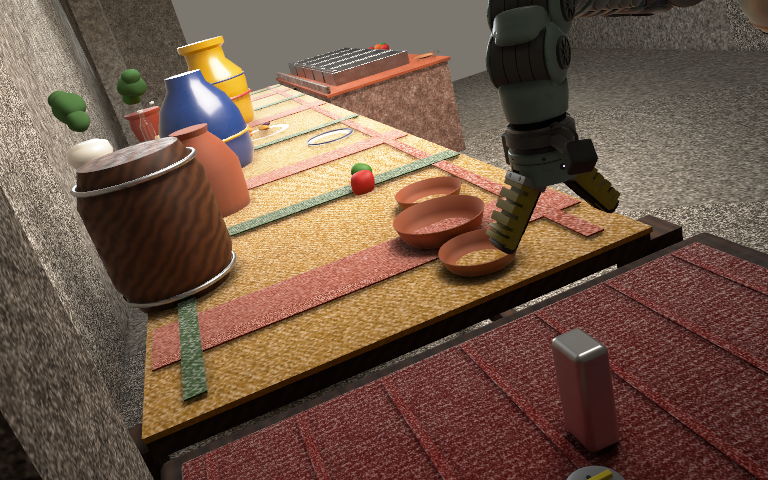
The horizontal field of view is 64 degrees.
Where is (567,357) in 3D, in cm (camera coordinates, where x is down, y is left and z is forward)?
(17.0, -26.5, 89.6)

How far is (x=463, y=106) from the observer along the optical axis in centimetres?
698.3

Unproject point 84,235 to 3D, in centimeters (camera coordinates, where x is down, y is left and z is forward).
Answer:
(-2.6, 172.9, 358.1)

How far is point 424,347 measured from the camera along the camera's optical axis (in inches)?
109.27

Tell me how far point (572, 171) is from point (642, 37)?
7.683 metres

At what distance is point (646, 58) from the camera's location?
6.845 meters

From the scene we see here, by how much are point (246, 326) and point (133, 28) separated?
6437 mm

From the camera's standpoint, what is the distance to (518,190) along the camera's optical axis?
64.4 cm

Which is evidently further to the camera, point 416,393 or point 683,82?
point 683,82

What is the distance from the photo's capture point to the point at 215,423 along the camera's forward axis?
1.267 metres

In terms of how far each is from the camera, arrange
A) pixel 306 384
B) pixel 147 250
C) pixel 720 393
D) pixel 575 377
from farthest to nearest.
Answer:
pixel 147 250
pixel 306 384
pixel 720 393
pixel 575 377

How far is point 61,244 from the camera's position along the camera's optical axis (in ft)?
10.001

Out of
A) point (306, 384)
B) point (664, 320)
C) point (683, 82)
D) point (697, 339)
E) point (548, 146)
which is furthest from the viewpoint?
point (683, 82)

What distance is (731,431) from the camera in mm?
916

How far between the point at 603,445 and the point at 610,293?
1.532ft

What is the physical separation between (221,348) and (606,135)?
4085 millimetres

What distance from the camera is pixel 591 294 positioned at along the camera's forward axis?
1346 millimetres

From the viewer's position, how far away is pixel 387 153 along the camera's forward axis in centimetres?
270.1

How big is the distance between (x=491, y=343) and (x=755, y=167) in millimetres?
3093

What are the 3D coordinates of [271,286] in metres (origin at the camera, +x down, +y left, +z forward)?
(0.128, 0.309, 1.702)

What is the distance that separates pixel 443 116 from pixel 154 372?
4.169 metres

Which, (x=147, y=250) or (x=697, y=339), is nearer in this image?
(x=697, y=339)
